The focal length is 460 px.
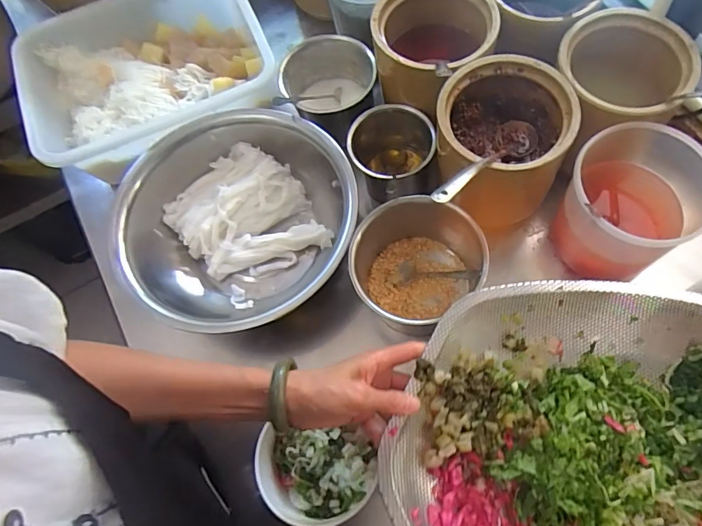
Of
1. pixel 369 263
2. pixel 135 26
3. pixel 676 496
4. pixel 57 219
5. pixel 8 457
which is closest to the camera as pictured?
pixel 8 457

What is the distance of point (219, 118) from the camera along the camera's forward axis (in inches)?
26.34

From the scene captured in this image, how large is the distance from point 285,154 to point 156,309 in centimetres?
27.8

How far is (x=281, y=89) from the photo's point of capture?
649 mm

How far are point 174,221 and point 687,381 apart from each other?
26.21 inches

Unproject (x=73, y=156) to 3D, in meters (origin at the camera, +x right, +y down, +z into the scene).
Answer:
(-0.359, -0.141, 0.663)

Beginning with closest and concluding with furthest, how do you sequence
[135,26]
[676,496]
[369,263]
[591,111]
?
[676,496], [591,111], [369,263], [135,26]

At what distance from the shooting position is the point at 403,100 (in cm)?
65.0

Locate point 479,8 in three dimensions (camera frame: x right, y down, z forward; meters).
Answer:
(0.181, -0.354, 0.621)

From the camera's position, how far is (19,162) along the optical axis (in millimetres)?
1213

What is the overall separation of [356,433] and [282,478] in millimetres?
91

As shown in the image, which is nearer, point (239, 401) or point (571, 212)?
point (239, 401)

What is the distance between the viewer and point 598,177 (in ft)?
1.91

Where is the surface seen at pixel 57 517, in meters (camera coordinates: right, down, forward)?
(-0.138, 0.122, 0.242)

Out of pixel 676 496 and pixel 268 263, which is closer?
pixel 676 496

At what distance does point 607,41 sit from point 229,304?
0.61 meters

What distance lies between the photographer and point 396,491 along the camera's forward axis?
399 mm

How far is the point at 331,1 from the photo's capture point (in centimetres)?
66.0

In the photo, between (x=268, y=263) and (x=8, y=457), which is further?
(x=268, y=263)

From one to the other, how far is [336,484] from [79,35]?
773 mm

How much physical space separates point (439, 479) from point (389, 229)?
316 millimetres

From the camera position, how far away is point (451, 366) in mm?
438

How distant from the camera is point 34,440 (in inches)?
9.70
